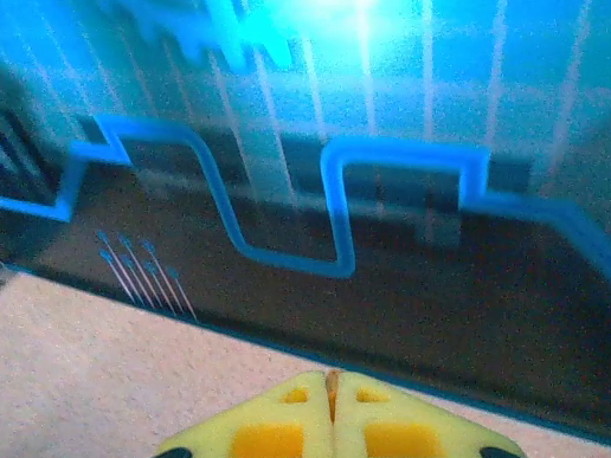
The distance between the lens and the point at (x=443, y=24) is 0.239 m.
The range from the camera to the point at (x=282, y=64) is 0.299 m.
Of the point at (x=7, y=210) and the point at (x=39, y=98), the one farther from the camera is the point at (x=7, y=210).
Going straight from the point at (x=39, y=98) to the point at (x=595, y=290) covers 0.492 m.
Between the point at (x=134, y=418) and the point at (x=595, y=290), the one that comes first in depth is the point at (x=595, y=290).
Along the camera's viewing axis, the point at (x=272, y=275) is 0.473 m out.
